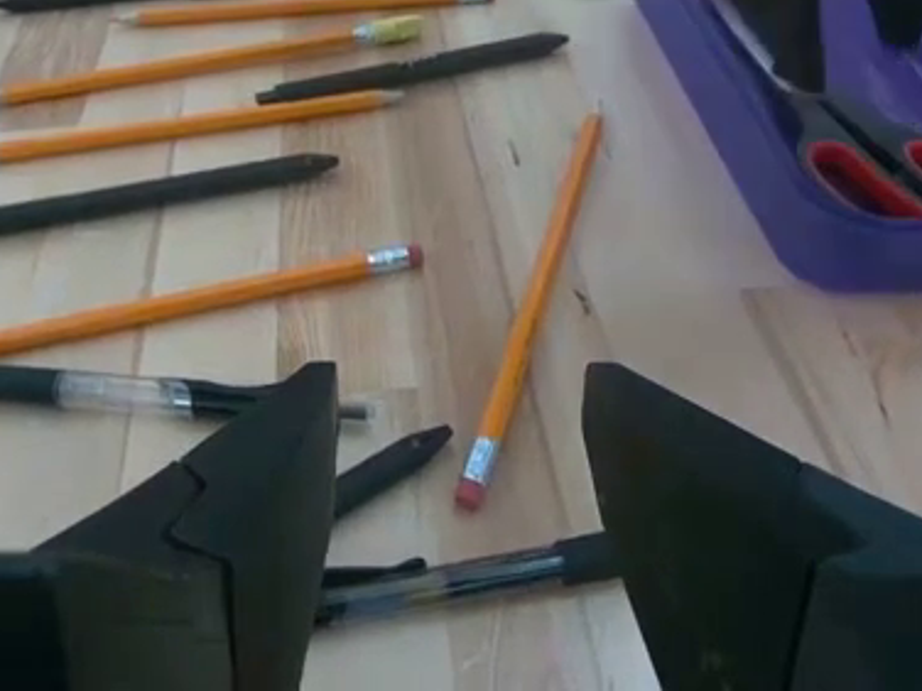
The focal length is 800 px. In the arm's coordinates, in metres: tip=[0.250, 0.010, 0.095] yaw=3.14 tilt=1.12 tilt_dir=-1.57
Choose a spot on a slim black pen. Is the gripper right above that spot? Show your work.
Slim black pen: pixel (278, 172)
Going straight down, the gripper lands at: (436, 653)
Error right in the picture ≈ -0.053 m
Error up in the picture ≈ 0.171 m
Picture right, in the arm's axes = (cos(yaw), sin(yaw)) = (cos(3.14), sin(3.14)) = (-1.000, 0.002)
Picture up, in the arm's axes = (-sin(yaw), cos(yaw)) = (-0.002, -1.000)
Move = error right × picture right + error up × picture up = -0.053 × (-1.000, 0.002) + 0.171 × (-0.002, -1.000) = (0.053, -0.171) m
New position = tip + move = (0.250, 0.010) + (0.053, -0.171) = (0.303, -0.161) m
Distance to move = √(0.053² + (-0.171)²) = 0.179 m
Lined up (within 0.02 m)? 0.179 ≥ 0.02, so no
